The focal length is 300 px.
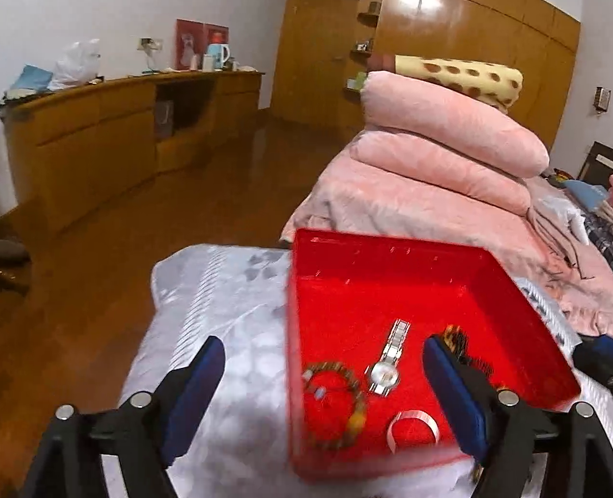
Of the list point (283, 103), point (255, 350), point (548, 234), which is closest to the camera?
point (255, 350)

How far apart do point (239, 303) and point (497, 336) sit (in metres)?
0.300

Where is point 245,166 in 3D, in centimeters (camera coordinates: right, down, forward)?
(-42.8, -56.9, 197.8)

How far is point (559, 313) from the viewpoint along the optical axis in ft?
1.110

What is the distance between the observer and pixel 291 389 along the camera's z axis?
0.630ft

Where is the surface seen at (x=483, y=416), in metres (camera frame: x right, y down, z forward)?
(0.046, 0.044, 0.059)

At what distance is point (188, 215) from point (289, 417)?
1.325 meters

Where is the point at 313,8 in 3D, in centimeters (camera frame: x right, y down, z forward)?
(3.0, -303.8, 283.6)

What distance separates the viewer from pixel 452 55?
2.343m

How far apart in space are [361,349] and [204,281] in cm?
18.0

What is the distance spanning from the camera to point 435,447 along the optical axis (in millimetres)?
131

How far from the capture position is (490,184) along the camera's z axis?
0.791m

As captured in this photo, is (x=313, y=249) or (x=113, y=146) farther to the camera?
(x=113, y=146)

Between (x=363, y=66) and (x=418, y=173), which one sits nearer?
(x=418, y=173)

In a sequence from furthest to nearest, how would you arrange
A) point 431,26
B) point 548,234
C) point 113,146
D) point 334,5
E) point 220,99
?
point 334,5, point 431,26, point 220,99, point 113,146, point 548,234

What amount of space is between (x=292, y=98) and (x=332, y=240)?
12.432 feet

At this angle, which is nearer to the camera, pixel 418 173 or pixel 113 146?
pixel 418 173

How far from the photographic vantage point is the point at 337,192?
744 millimetres

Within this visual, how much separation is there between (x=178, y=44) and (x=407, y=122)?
80.97 inches

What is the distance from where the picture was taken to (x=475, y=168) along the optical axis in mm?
792

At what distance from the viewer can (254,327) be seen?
272 millimetres

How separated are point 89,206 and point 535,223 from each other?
1877mm

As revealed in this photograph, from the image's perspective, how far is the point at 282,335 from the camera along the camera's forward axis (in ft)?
0.883
